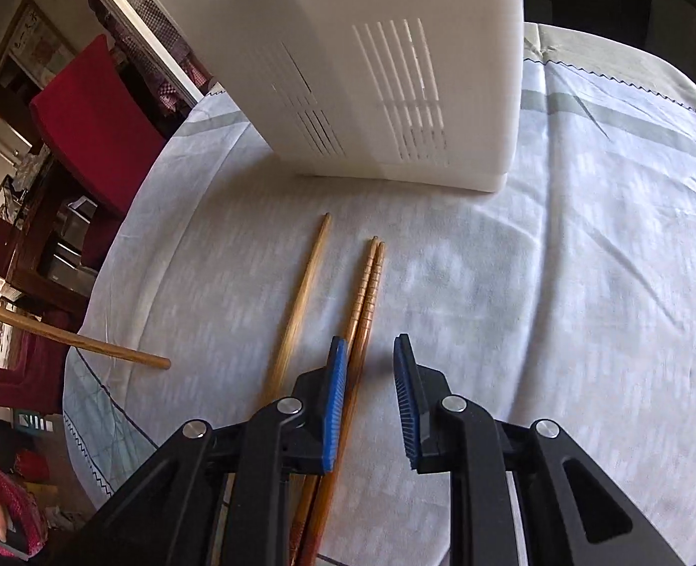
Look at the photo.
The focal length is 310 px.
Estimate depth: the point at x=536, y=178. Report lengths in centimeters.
About 13.5 centimeters.
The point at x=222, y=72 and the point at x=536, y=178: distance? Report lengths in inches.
About 6.6 inches.
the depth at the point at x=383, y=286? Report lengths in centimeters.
About 14.5 centimeters.
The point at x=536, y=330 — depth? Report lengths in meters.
About 0.113 meters.
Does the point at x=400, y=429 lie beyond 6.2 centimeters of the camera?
Yes.
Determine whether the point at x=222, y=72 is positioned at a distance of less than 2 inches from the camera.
No.
